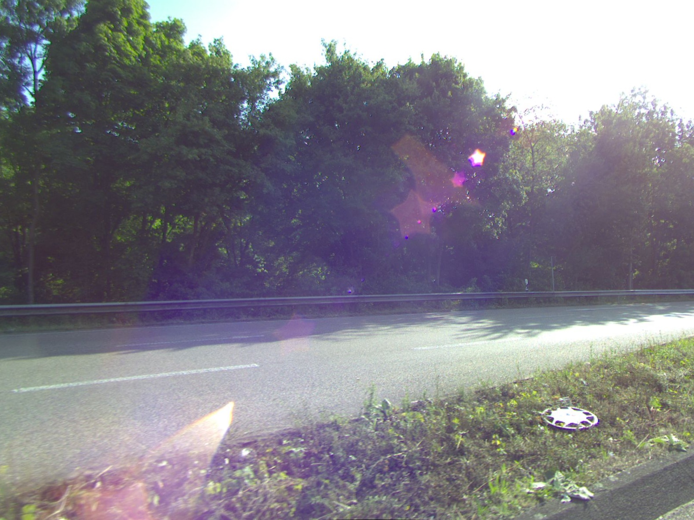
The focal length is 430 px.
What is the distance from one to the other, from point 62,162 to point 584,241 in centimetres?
3254

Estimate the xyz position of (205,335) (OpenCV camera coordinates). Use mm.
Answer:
(-3247, 1671, 10075)

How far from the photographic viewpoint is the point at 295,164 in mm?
18700

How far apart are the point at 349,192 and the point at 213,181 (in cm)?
620

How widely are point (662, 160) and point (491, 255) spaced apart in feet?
42.8

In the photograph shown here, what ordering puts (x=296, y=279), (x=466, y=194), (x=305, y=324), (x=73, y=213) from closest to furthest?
1. (x=305, y=324)
2. (x=73, y=213)
3. (x=296, y=279)
4. (x=466, y=194)

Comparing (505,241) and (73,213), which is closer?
(73,213)

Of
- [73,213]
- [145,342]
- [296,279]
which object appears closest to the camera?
[145,342]

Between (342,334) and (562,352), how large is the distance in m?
4.74

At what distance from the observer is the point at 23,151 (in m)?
18.3

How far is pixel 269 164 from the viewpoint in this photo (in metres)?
17.3

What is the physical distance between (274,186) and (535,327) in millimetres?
11854

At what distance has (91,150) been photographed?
58.6ft

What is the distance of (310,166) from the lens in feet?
64.6

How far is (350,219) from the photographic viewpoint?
20350 mm

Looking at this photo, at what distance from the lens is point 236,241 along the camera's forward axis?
27181 millimetres

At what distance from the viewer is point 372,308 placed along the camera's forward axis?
666 inches

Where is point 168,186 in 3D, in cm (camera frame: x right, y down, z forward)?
(-620, -246, 1538)

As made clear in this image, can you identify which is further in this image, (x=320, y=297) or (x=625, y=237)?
(x=625, y=237)

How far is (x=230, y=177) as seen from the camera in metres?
17.1

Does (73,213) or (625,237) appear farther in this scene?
(625,237)

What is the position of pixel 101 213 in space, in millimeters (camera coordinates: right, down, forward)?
(-9745, -1764, 17744)

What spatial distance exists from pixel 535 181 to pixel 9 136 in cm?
2819
